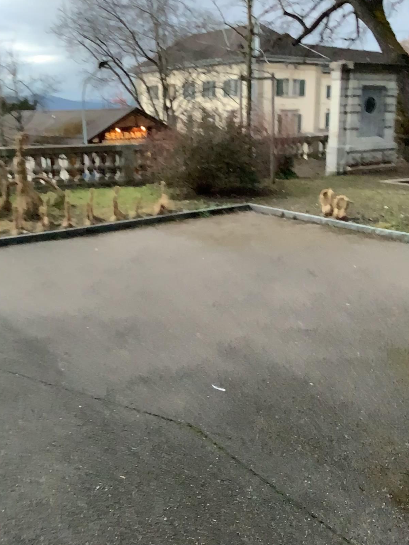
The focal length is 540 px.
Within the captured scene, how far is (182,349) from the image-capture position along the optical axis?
11.7ft

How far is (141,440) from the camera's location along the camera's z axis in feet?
8.50

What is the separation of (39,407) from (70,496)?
0.78 meters

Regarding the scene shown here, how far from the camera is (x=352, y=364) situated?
10.8 feet

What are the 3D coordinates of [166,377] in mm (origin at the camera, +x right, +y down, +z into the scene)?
(-222, 618, 3219)

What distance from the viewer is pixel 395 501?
84.8 inches

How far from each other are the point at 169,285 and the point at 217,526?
2.94 m

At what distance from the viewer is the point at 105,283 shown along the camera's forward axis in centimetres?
497

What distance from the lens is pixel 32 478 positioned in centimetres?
233

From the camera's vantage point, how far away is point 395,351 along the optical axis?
3.46 m

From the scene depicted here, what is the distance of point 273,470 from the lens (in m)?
2.35

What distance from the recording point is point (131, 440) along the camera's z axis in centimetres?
259

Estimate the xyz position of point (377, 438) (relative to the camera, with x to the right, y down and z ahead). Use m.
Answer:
(0.82, 0.78, 2.56)

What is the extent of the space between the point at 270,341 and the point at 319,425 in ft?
3.37

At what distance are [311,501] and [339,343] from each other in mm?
1563

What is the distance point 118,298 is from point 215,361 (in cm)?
145

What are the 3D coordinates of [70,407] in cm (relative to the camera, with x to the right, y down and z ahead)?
(-71, 71, 289)
